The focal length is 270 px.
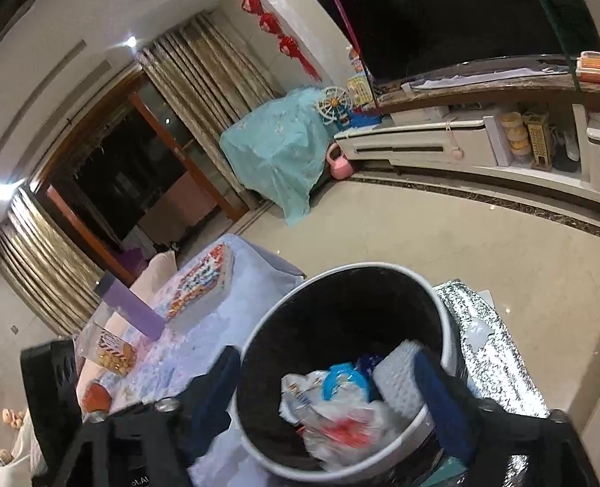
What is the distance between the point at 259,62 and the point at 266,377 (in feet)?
9.837

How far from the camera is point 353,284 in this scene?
0.268 metres

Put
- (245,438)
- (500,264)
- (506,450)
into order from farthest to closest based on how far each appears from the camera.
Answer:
1. (500,264)
2. (245,438)
3. (506,450)

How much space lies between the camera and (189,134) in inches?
101.35

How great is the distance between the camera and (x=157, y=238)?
3651 millimetres

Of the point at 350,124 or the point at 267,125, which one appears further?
the point at 267,125

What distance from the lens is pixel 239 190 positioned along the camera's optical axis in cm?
266.1

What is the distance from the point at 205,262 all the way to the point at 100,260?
8.814 ft

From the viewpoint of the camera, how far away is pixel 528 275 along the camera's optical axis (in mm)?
573

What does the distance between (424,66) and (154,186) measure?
3.488 metres

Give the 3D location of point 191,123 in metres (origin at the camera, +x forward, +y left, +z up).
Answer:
(2.302, 1.054, 1.174)

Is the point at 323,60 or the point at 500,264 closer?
the point at 500,264

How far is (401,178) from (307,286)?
1.369 metres

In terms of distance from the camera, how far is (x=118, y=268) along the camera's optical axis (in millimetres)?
2496

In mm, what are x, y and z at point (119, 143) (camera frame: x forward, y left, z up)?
(2841, 2383, 1384)

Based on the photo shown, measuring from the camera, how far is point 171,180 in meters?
3.420

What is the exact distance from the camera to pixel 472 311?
435mm

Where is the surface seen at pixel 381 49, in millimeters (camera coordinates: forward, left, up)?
(1037, -357, 963)

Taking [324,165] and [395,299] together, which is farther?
[324,165]

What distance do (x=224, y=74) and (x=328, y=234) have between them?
82.11 inches

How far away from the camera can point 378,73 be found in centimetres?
116.8

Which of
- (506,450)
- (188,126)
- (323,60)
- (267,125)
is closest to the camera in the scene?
(506,450)

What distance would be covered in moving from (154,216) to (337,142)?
9.678 feet
